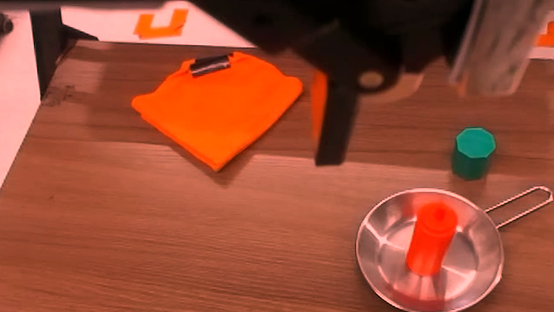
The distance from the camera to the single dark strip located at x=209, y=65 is 80.1 cm.
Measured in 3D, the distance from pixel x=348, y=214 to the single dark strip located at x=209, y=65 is 27.7 cm.
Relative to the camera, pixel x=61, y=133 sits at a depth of 76.5 cm.
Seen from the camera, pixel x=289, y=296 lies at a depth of 61.0 cm.
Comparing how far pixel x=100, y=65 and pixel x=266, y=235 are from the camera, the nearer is pixel x=266, y=235.
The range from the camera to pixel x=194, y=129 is 73.1 cm.
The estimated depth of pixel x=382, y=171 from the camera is 68.9 cm.
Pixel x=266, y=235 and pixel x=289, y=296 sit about 7.4 cm from each other.
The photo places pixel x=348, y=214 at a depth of 66.0 cm.
